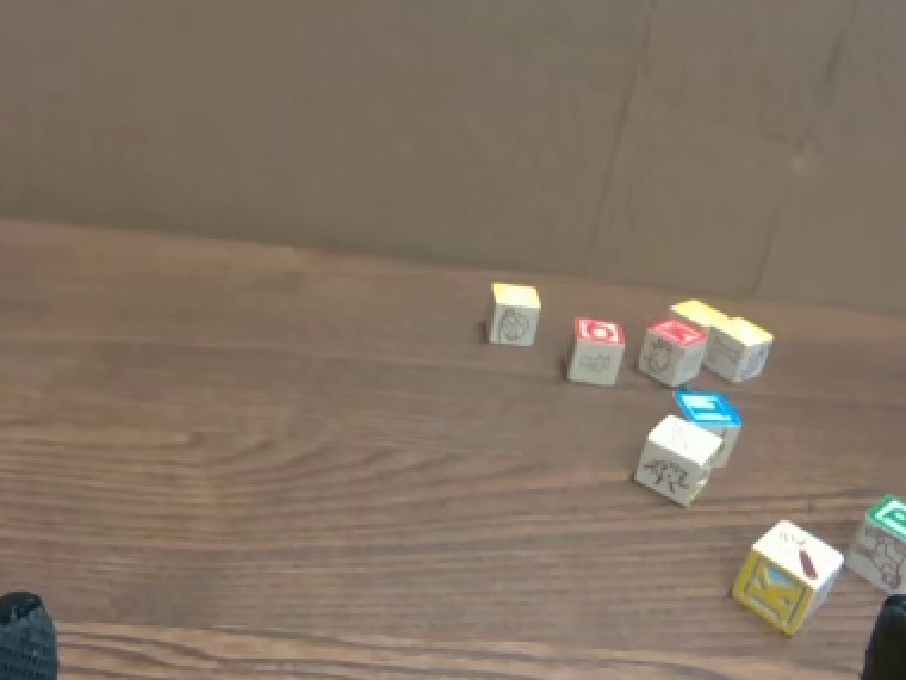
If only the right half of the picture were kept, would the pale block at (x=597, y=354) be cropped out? no
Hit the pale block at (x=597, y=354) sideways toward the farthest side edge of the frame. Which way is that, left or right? left
